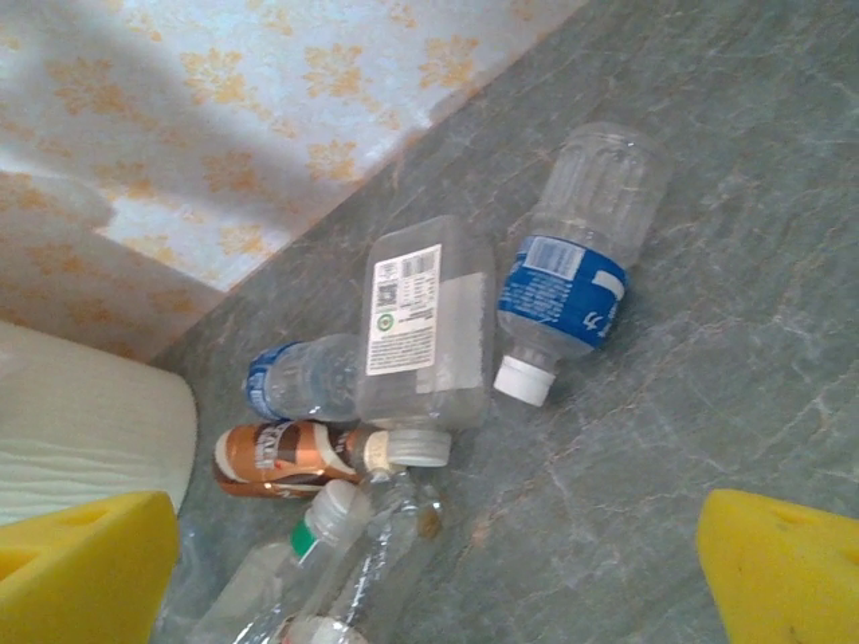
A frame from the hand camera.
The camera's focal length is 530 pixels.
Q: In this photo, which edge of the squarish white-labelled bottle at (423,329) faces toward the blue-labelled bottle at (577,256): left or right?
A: right
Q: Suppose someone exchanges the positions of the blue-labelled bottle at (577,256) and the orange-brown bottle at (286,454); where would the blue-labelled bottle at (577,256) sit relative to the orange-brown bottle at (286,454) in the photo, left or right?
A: left
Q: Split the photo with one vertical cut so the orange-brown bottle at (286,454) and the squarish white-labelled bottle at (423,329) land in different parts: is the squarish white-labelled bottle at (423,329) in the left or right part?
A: right
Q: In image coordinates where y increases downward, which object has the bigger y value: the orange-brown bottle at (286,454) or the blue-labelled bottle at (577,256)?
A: the orange-brown bottle
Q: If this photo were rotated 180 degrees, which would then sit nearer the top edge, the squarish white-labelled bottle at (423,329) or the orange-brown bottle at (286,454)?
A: the orange-brown bottle
